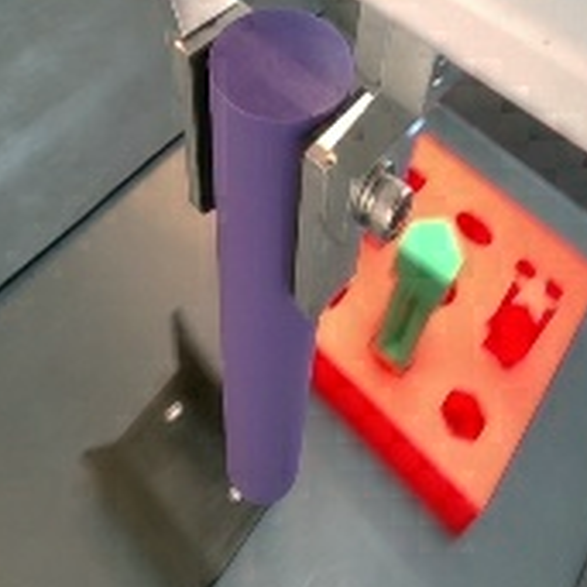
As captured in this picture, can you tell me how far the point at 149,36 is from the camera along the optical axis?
1.910ft

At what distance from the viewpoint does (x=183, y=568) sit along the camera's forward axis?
0.375 metres

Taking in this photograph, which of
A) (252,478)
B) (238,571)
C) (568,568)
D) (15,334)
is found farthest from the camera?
(15,334)

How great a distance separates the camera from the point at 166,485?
421mm

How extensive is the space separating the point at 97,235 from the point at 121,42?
0.519ft

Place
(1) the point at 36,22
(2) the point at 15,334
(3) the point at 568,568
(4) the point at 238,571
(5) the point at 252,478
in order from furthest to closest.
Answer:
1. (1) the point at 36,22
2. (2) the point at 15,334
3. (3) the point at 568,568
4. (4) the point at 238,571
5. (5) the point at 252,478

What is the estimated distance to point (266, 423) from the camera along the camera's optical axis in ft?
0.629

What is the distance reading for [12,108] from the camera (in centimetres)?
49.7

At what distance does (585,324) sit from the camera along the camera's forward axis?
553 mm

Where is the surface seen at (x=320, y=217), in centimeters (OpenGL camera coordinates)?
(0.6, 1.2, -11.5)

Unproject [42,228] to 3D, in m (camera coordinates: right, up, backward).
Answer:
(-0.247, 0.049, -0.509)

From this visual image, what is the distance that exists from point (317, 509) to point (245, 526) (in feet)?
0.201

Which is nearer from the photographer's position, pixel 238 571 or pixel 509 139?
pixel 238 571

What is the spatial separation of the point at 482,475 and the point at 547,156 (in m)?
0.333

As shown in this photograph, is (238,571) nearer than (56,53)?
Yes

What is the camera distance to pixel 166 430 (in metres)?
0.442

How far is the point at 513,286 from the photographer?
442 millimetres

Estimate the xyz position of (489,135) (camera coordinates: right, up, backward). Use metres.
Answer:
(0.227, 0.138, -0.657)

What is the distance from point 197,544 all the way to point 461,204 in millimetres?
343

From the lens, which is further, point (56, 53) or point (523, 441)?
point (56, 53)

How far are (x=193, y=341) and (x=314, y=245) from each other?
1.018ft

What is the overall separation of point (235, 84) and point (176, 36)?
2.1 cm

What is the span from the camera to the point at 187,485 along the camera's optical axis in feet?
1.389
